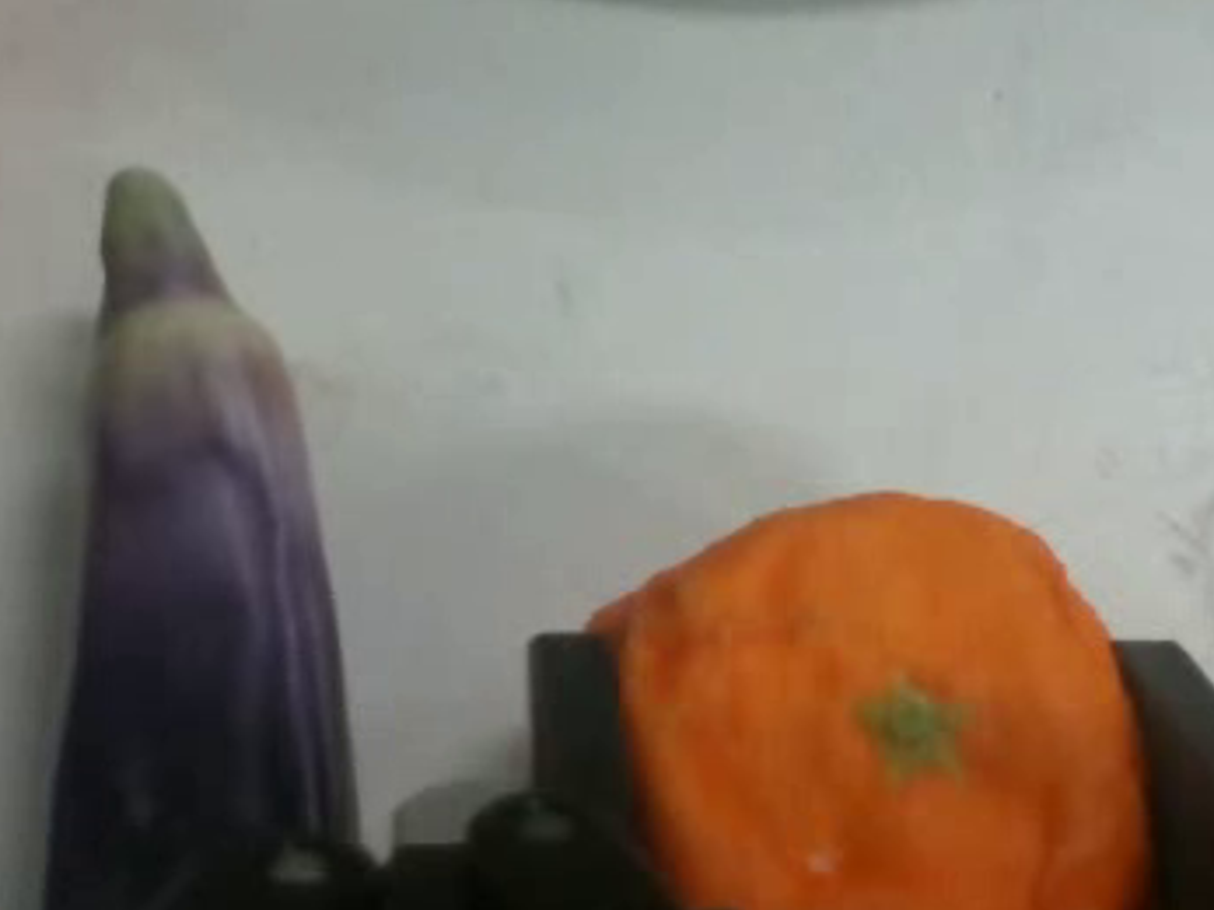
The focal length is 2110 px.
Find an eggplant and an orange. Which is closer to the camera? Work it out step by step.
Eggplant: at (197, 579), depth ≈ 19.2 cm
Orange: at (890, 771), depth ≈ 15.6 cm
Compare the depths: 15.6 < 19.2
Closer to the camera: orange
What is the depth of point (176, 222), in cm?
22.4
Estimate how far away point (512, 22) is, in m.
0.261
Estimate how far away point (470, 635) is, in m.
0.231
